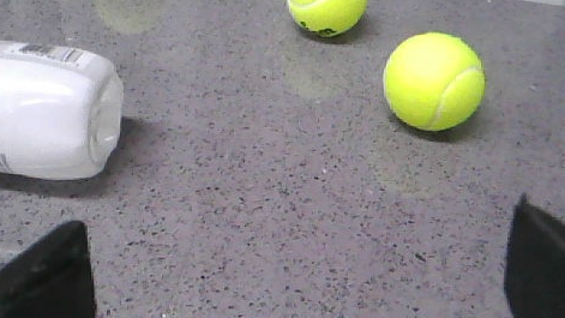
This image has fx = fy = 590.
(1) Please work out how wide the tennis ball at x=432, y=72 is.
Solution: It's about 66 millimetres across.
